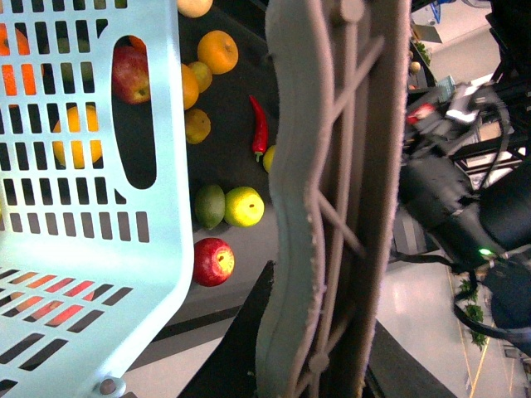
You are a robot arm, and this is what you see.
Q: When the orange at x=216, y=49 is moved over to the teal basket at x=96, y=249, does it end up farther from the camera or closer to it? Return JSON.
A: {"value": "closer"}
Q: In terms of width, is the green fruit at x=209, y=206 smaller than 10 centimetres? Return JSON.
A: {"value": true}
Q: Is the green fruit at x=209, y=206 at a larger or smaller distance from the camera than the teal basket at x=96, y=249? Say farther or closer. Return JSON.
A: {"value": "farther"}
Q: Does the teal basket at x=96, y=249 need moving right or left to be centred horizontally in the frame? Return JSON.
A: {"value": "right"}
Q: Moving the green fruit at x=209, y=206 toward the teal basket at x=96, y=249: is that a move to the left or to the right in this view? Return JSON.
A: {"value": "left"}
